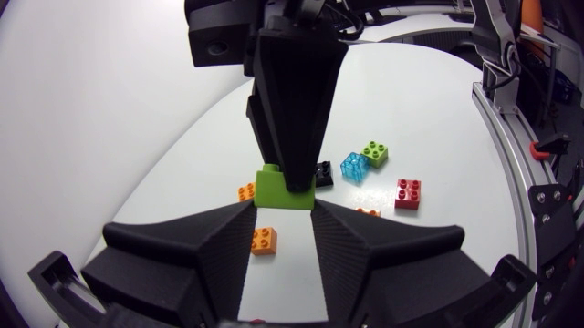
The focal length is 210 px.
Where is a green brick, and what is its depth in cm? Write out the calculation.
Location: (376, 150)
Opposite edges: (367, 145), (384, 162)
Size in pixels = √((384 - 367)² + (162 - 145)²) = 24 px
Real size ≈ 3.4 cm
Depth = focal length × real size / size in pixels = 210 × 3.4 / 24 = 29.8 cm
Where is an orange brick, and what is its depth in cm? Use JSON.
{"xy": [265, 242], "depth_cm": 23.5}
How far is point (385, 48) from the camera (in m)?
0.651
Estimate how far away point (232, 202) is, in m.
0.340
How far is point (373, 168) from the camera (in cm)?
28.3
